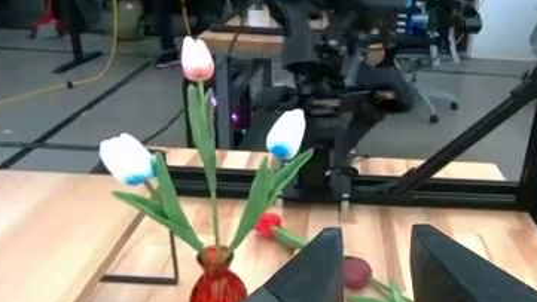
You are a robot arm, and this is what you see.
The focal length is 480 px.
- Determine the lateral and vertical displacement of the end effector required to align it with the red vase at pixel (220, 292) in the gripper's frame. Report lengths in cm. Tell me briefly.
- It's 13.0 cm left and 23.4 cm down.
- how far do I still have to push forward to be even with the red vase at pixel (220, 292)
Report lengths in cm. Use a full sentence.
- In the gripper's forward direction, the gap from the tips to the red vase at pixel (220, 292) measures 31.7 cm.
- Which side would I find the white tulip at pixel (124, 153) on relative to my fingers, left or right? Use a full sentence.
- Measured against the claw, the white tulip at pixel (124, 153) lies left.
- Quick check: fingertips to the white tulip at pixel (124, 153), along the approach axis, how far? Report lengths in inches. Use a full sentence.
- The fingertips would draw even with the white tulip at pixel (124, 153) after a forward move of 11.6 in.
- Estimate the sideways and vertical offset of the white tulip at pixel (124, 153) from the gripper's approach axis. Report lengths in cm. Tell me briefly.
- Move 19.5 cm left and 7.8 cm down.
